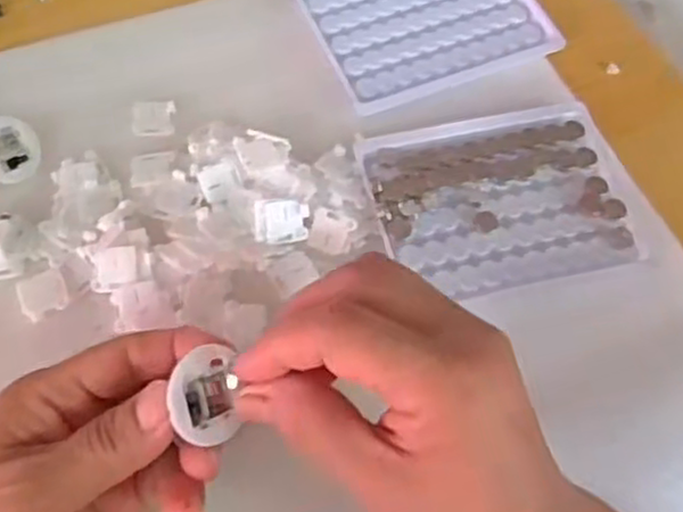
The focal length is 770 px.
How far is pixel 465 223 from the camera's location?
15.13 inches

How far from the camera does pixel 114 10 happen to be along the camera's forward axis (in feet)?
1.416

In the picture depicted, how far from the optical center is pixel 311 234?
373mm

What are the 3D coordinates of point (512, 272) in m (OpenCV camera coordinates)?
(0.080, 0.005, 0.378)

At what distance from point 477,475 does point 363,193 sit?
0.559 ft

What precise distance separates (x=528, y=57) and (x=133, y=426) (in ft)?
0.946

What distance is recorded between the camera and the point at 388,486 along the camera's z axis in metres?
0.247

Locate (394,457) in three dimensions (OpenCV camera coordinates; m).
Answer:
(0.015, 0.058, 0.246)

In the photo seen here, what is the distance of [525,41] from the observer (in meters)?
0.432

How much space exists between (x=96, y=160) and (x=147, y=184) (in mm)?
30

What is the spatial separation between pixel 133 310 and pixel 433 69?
200mm

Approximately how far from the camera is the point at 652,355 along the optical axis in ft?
1.230

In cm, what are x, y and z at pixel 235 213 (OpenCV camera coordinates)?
(-5.2, -2.2, 36.9)

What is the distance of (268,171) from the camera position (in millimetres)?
371

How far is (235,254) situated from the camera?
14.06 inches

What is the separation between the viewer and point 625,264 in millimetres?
385
